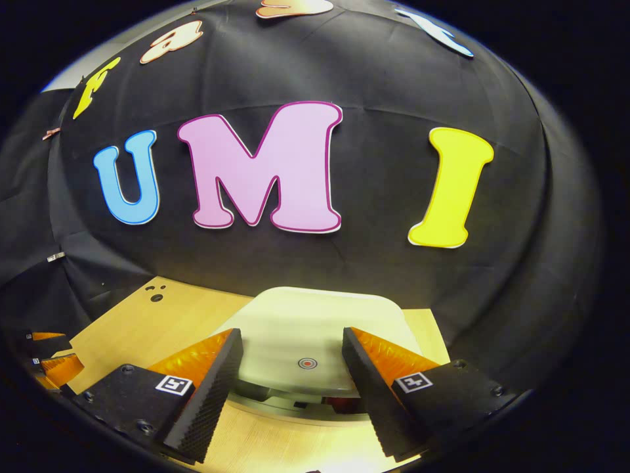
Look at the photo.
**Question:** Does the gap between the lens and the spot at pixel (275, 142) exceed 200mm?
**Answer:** Yes

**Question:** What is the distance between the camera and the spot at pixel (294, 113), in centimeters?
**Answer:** 31.4cm

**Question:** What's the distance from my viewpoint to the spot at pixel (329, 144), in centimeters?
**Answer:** 33.9cm

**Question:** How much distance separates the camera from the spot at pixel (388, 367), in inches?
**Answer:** 3.4in

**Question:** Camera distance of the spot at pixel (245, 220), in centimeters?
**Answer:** 43.6cm

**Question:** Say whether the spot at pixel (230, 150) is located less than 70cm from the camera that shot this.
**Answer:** Yes

